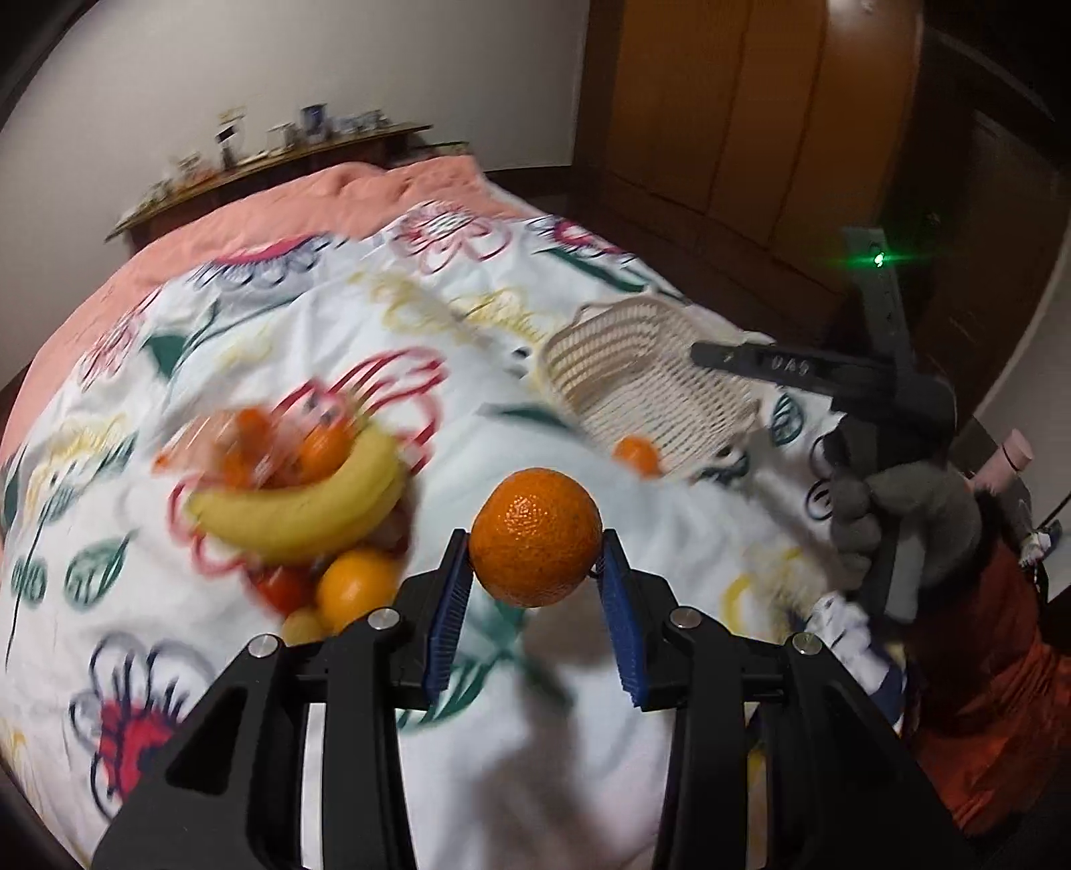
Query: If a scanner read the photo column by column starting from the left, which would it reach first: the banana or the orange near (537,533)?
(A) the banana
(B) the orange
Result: (A) the banana
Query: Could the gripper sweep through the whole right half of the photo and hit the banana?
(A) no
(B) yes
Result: (A) no
